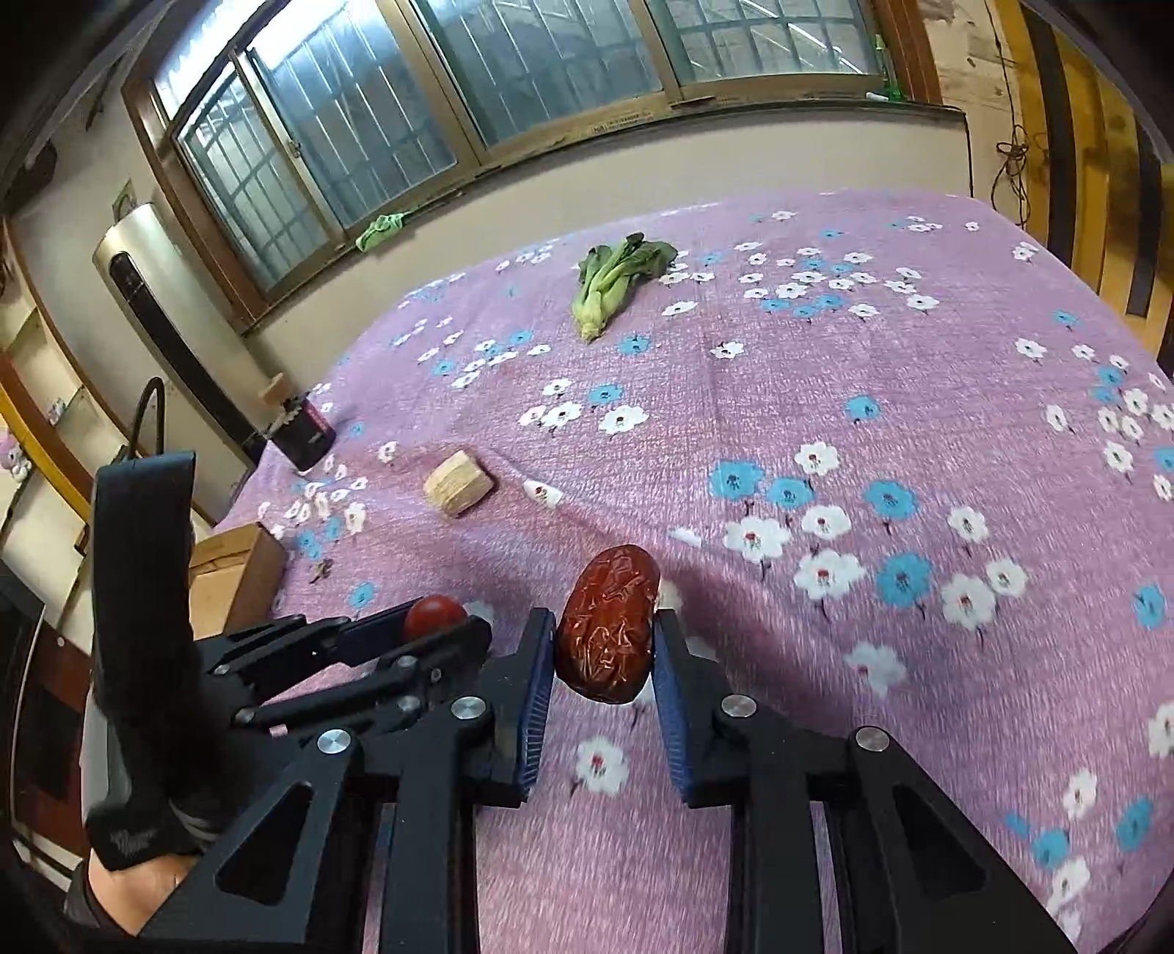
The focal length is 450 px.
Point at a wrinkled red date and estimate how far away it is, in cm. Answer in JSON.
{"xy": [605, 630], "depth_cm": 10.9}
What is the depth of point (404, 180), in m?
1.191
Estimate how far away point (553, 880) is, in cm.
11.6
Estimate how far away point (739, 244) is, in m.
0.370
